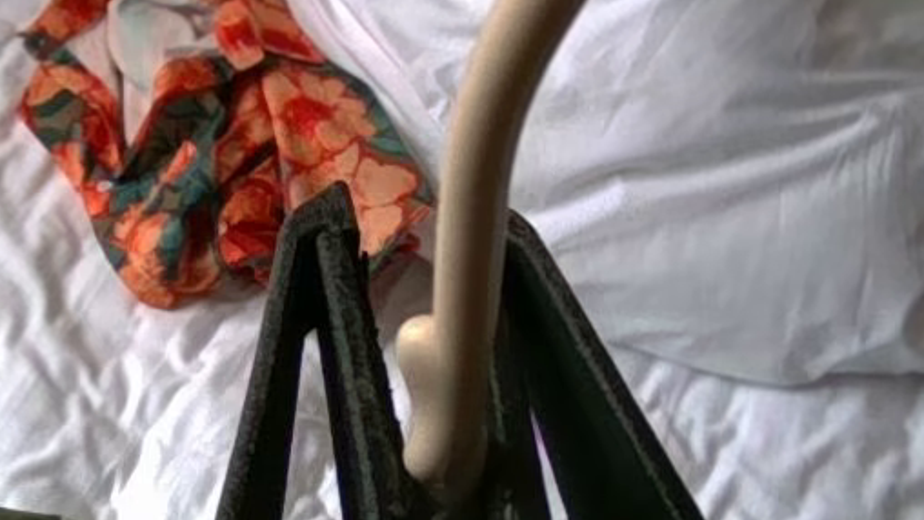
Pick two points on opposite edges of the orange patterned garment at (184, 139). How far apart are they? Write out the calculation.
Physical span ≈ 22.7 cm
Endpoints: (82, 206), (322, 51)
Span in pixels = √((322 - 82)² + (206 - 51)²) = 286 px
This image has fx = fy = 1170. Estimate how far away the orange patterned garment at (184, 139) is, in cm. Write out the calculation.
Distance = focal length · physical span / span in pixels = 1170 · 22.7 / 286 = 92.9 cm
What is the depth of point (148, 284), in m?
0.874
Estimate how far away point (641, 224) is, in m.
0.818
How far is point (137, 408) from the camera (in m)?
0.830
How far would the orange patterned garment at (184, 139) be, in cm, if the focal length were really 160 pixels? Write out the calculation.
Distance = focal length · physical span / span in pixels = 160 · 22.7 / 286 = 12.7 cm
